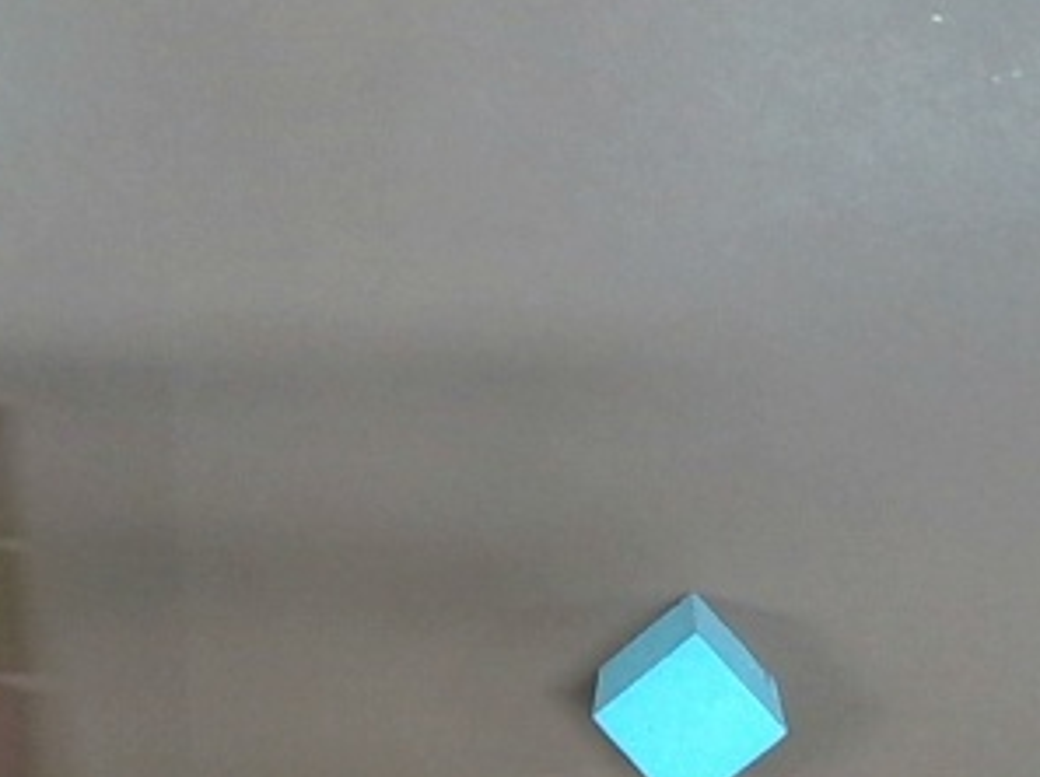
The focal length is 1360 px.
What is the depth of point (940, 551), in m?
0.608
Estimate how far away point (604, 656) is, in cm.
62.9
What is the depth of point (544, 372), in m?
0.610
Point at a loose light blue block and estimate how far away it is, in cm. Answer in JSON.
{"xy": [684, 708], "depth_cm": 56.7}
